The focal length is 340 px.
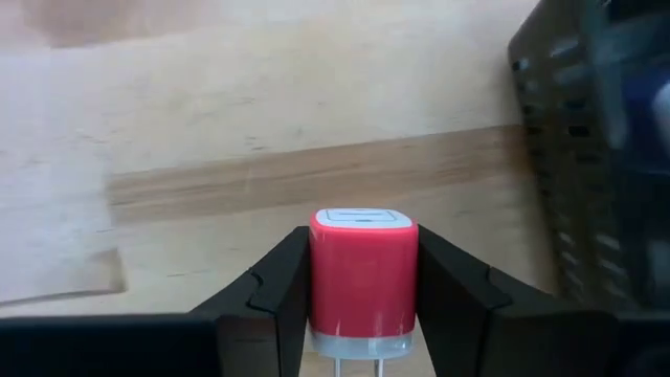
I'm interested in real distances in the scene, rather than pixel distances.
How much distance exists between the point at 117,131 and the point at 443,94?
0.380ft

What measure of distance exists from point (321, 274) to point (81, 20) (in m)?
0.12

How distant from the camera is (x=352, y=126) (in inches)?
4.71

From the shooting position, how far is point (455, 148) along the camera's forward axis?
0.12 meters

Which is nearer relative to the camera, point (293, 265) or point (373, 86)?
point (293, 265)

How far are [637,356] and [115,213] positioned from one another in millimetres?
143

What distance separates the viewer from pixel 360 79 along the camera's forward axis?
0.12m

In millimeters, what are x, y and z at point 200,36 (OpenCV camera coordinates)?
(-45, -52, 117)

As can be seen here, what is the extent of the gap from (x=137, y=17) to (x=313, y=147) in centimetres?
7.5

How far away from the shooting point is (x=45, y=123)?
12.0cm

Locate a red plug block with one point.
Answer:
(363, 274)

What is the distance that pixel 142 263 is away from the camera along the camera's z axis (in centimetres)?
12.6

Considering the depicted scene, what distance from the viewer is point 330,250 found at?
84mm

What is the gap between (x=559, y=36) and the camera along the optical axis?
0.08 meters

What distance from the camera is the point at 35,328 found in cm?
3.4

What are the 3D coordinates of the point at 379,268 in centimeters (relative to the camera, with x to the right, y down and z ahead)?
(1.2, 2.0, 8.4)

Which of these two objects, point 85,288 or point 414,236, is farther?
point 85,288
